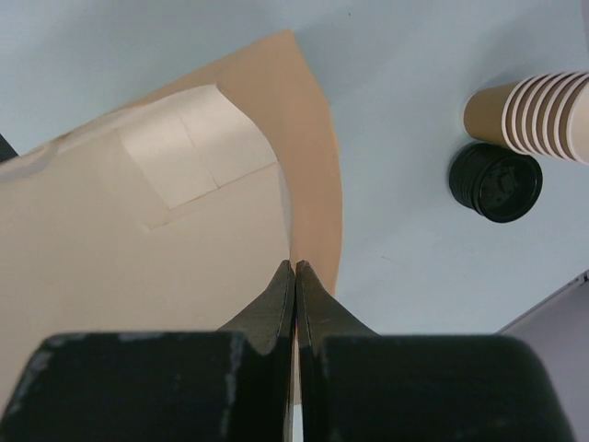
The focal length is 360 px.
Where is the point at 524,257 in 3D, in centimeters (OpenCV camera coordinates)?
(37.3, 5.6, 59.0)

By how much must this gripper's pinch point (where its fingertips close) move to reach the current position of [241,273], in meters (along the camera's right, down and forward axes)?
(-0.071, 0.046, 0.309)

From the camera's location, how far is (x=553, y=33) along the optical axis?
48.4cm

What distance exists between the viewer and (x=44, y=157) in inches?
14.61

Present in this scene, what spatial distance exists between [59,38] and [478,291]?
0.646 meters

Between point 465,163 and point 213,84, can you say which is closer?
point 213,84

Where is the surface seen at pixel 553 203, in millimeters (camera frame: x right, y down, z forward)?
(410, -31, 572)

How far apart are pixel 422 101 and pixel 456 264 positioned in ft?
0.835

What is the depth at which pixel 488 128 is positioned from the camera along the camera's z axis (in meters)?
0.437

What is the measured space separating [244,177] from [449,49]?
1.004 ft

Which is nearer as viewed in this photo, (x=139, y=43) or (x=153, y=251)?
(x=139, y=43)

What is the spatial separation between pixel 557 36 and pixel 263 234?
48.1 centimetres

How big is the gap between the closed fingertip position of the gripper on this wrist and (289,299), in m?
0.051

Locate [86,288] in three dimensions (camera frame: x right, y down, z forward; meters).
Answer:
(-0.246, 0.076, 0.415)

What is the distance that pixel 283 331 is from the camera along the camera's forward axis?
7.7 centimetres

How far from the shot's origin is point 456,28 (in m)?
0.446

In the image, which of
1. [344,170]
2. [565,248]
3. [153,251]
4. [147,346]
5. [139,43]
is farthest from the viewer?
[565,248]

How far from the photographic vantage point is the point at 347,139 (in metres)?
0.451

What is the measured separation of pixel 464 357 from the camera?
0.032 m

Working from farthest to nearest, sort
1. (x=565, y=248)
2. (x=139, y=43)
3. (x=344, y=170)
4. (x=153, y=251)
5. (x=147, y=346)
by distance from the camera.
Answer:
(x=565, y=248) → (x=344, y=170) → (x=153, y=251) → (x=139, y=43) → (x=147, y=346)

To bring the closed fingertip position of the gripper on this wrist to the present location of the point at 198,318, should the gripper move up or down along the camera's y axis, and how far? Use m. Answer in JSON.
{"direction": "down", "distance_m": 0.105}

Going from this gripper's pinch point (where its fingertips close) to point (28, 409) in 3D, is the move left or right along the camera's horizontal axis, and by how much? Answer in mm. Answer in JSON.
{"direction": "left", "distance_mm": 22}

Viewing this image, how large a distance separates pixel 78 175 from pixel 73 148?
0.028 metres

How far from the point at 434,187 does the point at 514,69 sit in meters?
0.190

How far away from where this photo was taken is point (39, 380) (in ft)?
0.103

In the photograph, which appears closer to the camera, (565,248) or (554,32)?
(554,32)

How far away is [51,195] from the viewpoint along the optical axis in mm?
379
